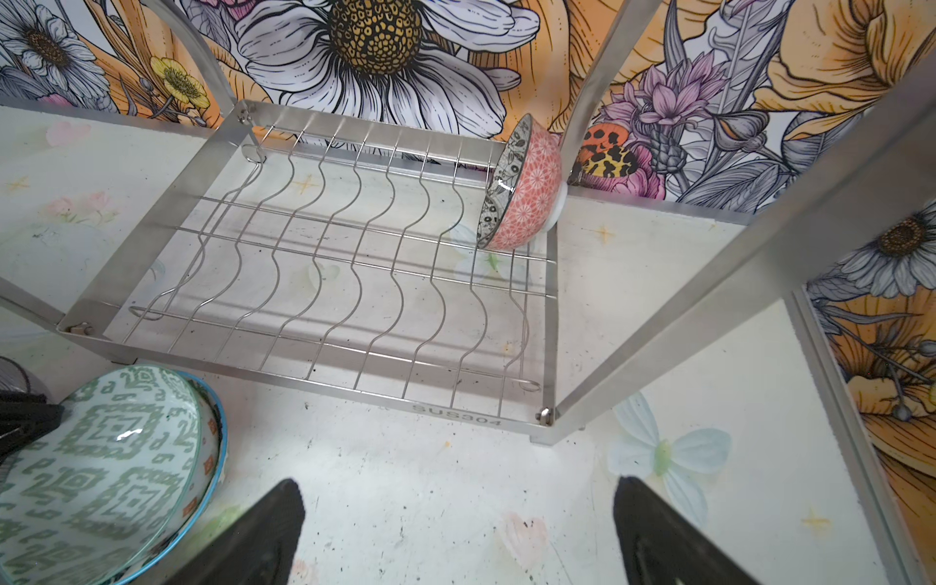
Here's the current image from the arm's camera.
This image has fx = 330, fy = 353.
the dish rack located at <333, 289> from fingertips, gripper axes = left by 128 millimetres / down by 49 millimetres / forward by 255 millimetres
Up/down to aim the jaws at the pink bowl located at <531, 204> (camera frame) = up
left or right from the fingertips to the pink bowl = right
